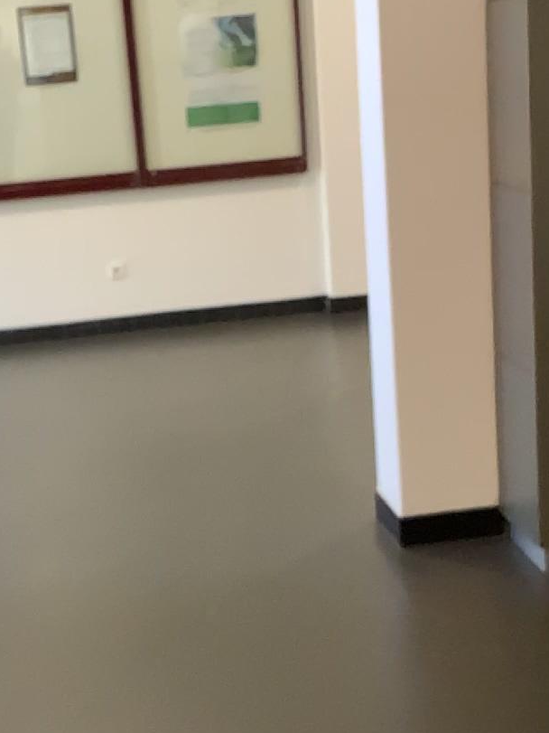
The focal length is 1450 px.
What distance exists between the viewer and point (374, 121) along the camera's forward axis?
4.21m

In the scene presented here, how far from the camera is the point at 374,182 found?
14.0 ft

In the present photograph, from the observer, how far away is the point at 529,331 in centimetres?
423

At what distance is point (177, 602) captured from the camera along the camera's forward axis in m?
4.12

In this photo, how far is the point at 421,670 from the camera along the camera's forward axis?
3.60 metres

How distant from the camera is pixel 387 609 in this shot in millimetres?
4004

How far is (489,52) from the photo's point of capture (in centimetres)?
412

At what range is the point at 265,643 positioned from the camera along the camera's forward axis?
3.82 m
